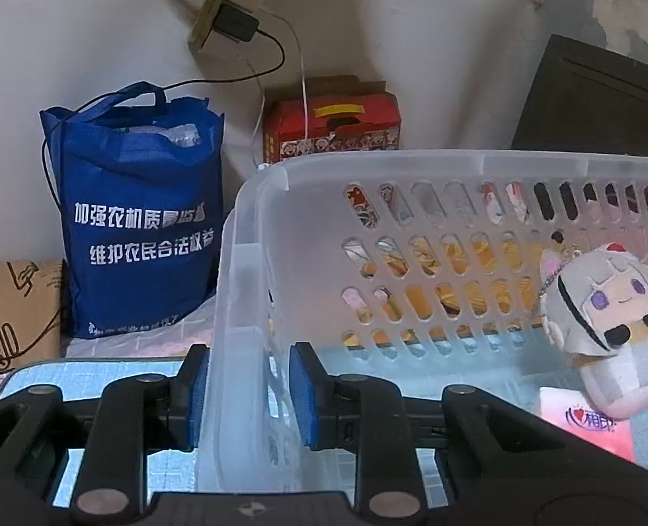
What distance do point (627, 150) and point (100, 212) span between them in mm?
1029

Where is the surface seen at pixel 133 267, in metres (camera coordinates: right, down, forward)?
(-0.279, 0.007, 0.688)

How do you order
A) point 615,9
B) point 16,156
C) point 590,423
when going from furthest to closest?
1. point 615,9
2. point 16,156
3. point 590,423

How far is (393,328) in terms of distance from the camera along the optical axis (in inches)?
10.05

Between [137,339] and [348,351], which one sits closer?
[348,351]

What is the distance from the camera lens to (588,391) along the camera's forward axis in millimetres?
210

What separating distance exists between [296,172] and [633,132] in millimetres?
998

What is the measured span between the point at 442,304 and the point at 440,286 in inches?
0.42

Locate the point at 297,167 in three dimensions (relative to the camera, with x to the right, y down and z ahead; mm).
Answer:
(-11, -42, 214)

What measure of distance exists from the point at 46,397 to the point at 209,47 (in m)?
0.763

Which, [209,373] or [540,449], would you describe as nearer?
[540,449]

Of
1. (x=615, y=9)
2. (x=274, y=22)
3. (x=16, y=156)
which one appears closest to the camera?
(x=16, y=156)

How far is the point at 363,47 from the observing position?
2.871 ft

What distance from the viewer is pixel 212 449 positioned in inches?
3.93

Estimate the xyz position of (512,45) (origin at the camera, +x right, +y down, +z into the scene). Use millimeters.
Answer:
(473, -512, 1050)

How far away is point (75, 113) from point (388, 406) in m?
0.706

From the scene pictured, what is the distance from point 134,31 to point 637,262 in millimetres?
723

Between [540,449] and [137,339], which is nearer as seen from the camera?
[540,449]

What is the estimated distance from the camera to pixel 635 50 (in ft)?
2.927

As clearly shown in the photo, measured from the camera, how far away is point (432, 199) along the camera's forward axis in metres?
0.231

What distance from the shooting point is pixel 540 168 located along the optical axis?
23.2 centimetres

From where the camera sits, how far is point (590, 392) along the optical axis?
8.26 inches

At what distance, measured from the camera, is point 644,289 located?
20.9 centimetres
